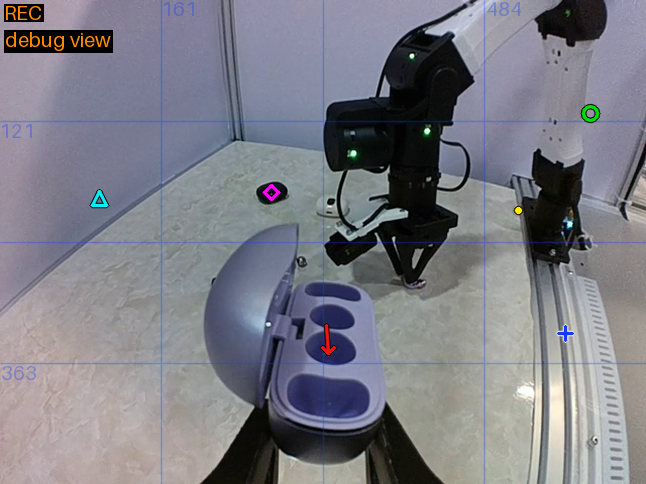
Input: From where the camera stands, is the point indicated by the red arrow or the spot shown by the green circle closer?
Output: the point indicated by the red arrow
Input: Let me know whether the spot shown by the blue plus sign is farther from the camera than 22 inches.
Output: no
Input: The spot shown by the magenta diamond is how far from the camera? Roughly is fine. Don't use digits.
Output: twenty-four inches
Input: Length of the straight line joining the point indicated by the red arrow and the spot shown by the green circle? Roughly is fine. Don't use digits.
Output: thirty-one inches
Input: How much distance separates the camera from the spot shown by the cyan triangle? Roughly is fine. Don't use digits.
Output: twenty-two inches
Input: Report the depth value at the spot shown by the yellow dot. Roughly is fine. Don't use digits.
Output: twenty-three inches
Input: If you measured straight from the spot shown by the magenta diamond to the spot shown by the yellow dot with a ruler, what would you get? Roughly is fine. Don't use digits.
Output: nineteen inches
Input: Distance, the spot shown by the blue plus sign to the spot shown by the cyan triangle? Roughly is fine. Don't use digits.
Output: thirty-one inches
